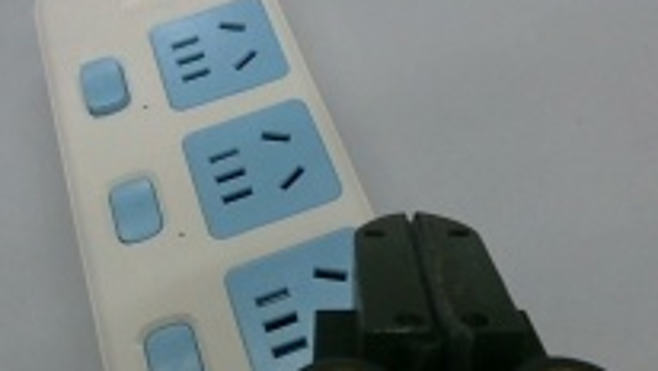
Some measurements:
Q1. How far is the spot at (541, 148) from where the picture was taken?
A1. Roughly 207 millimeters from the viewpoint.

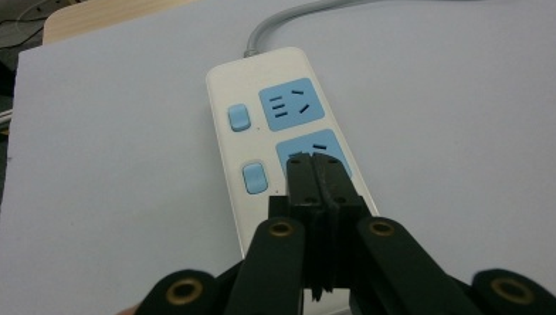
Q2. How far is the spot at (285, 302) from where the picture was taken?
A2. Roughly 51 millimeters from the viewpoint.

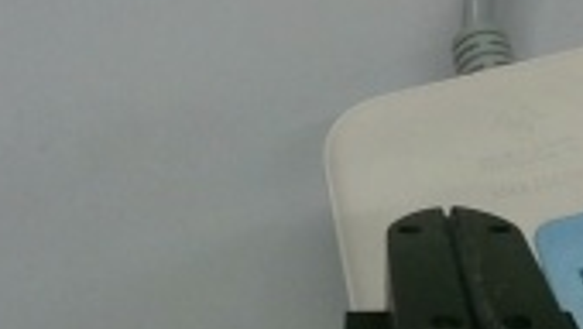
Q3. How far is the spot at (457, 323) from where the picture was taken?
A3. Roughly 76 millimeters from the viewpoint.

